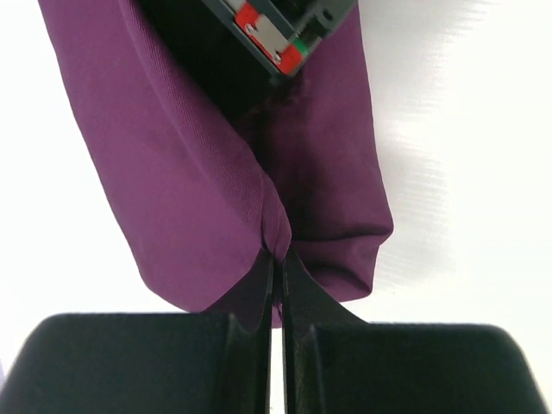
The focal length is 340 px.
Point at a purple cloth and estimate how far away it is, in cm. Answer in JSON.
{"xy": [172, 172], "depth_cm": 19.0}
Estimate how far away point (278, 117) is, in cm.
18.4
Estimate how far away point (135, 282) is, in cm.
34.3
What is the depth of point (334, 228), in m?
0.187
